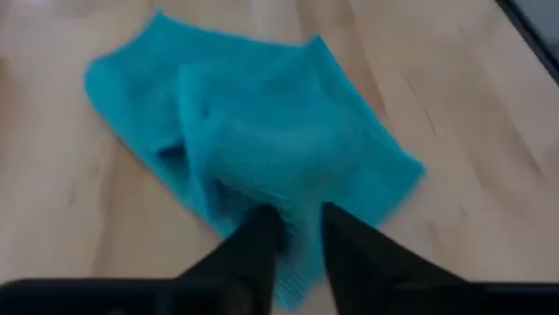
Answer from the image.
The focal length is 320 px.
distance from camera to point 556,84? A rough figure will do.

0.27 metres

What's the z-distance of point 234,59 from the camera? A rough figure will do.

0.24 metres

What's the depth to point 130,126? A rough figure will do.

0.20 metres

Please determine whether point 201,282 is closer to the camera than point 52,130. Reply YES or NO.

YES

